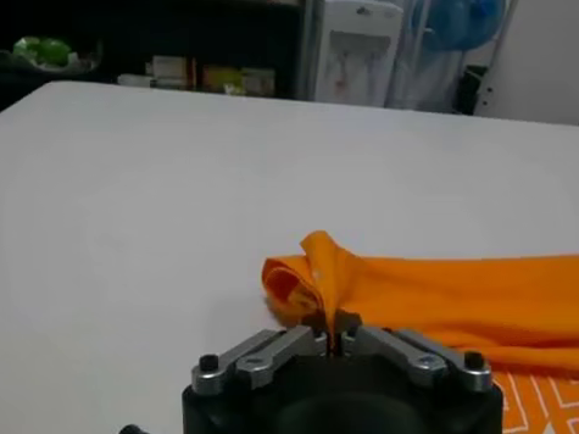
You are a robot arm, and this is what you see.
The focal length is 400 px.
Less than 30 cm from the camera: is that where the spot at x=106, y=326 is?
Yes.
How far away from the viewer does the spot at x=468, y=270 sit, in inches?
It's 11.5 in away.
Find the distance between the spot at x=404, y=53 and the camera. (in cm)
Somewhere near 183.1 cm.
